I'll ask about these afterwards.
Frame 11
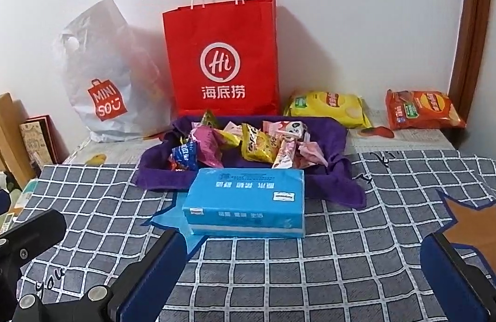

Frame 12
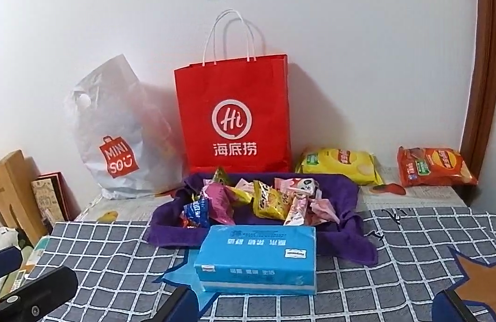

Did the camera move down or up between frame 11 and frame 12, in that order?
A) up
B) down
A
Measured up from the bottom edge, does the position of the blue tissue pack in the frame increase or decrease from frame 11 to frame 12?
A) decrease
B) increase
A
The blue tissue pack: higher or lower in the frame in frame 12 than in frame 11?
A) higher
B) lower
B
